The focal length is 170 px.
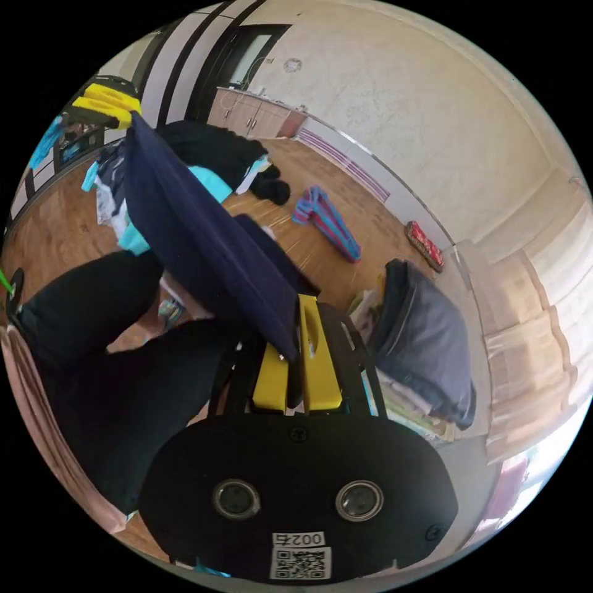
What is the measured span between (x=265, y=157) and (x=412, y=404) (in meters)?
1.23

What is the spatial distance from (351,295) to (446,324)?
0.39 meters

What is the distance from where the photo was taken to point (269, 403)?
0.06 meters

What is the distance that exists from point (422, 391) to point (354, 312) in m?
0.32

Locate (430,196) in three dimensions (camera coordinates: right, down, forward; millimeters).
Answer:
(1631, -1262, 1476)

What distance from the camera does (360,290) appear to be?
0.73 m

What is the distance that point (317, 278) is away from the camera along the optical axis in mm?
621

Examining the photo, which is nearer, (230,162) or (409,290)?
(409,290)

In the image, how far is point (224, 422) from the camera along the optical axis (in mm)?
47

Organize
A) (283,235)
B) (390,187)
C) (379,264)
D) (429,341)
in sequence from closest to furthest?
(429,341) → (283,235) → (379,264) → (390,187)

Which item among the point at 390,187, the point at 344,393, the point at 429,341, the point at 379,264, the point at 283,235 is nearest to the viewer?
the point at 344,393

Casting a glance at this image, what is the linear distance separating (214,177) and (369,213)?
4.240ft

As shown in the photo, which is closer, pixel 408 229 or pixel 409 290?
pixel 409 290

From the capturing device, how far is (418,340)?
30.3 cm

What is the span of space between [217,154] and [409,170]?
2087 mm

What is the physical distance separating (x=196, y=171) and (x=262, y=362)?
704mm

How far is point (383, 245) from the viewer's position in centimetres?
111.9

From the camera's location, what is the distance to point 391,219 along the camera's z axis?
165.9 centimetres

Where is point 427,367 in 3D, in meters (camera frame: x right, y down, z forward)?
(0.273, 0.136, 0.282)

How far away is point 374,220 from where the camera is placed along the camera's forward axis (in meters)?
1.29

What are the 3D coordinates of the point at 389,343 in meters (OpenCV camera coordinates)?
(0.186, 0.083, 0.308)

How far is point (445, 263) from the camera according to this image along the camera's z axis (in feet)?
5.43

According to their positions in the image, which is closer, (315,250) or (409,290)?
(409,290)
